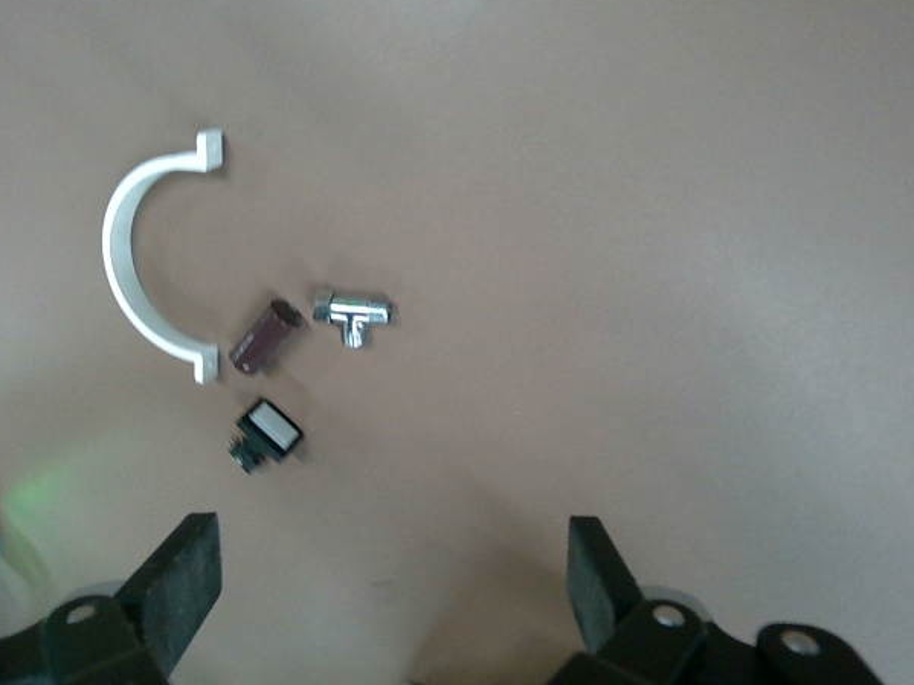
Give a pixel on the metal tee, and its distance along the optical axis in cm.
(353,315), 45 cm
